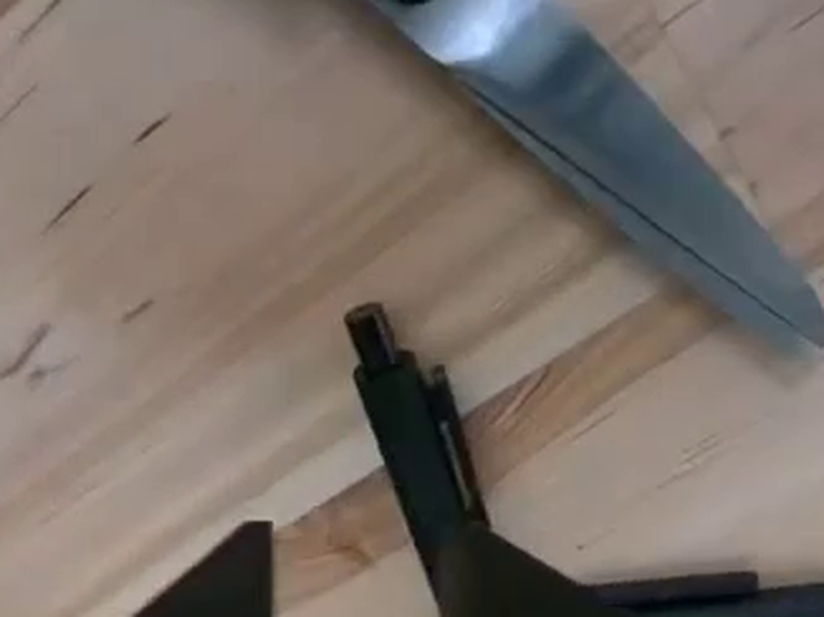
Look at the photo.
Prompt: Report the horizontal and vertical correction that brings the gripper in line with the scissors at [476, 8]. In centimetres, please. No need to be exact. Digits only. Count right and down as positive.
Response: [+1, -7]

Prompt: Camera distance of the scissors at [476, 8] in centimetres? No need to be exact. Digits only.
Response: 10

